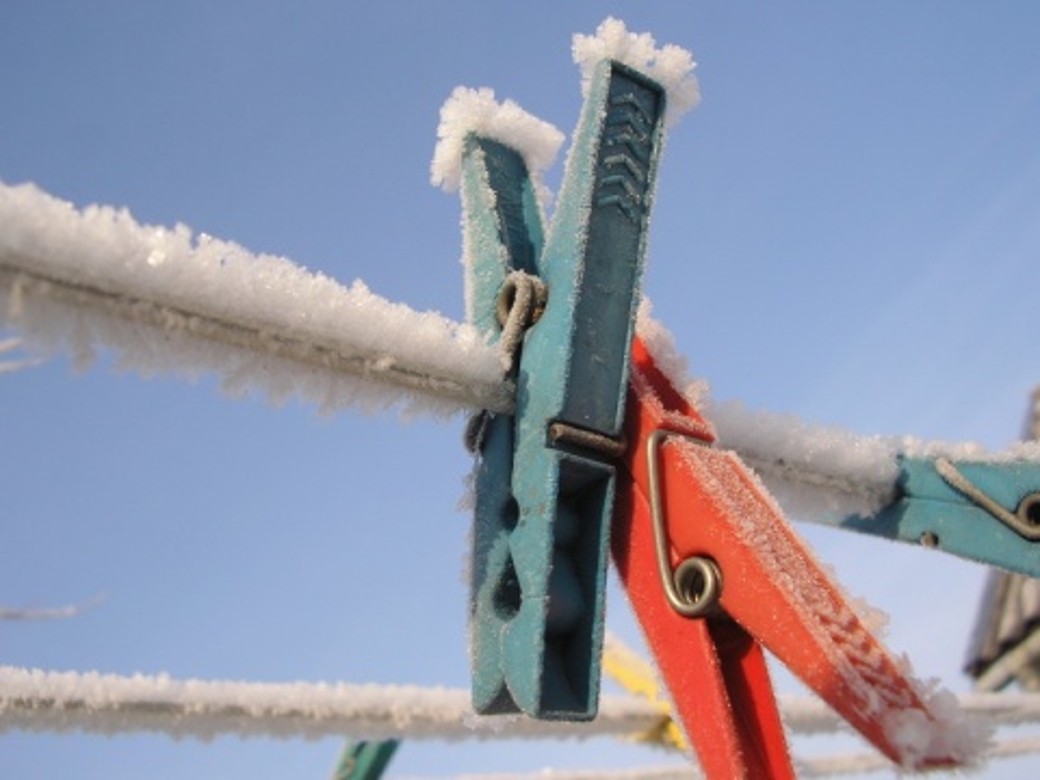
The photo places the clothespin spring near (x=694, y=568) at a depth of 6 inches.
